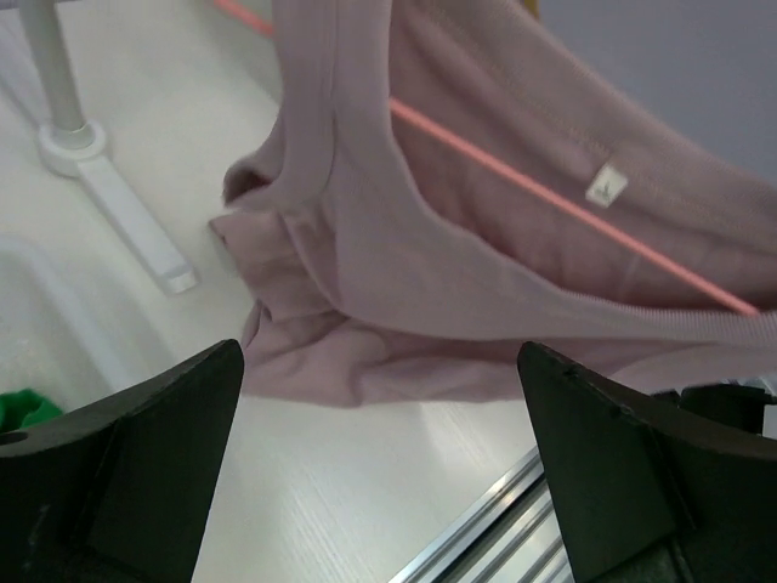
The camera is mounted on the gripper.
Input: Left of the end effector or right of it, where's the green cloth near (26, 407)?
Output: left
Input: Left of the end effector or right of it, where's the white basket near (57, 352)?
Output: left
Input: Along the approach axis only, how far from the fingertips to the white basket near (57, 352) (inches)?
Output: Around 5.0 inches to go.
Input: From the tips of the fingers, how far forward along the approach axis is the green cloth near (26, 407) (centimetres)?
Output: I'd say 7.7 centimetres.
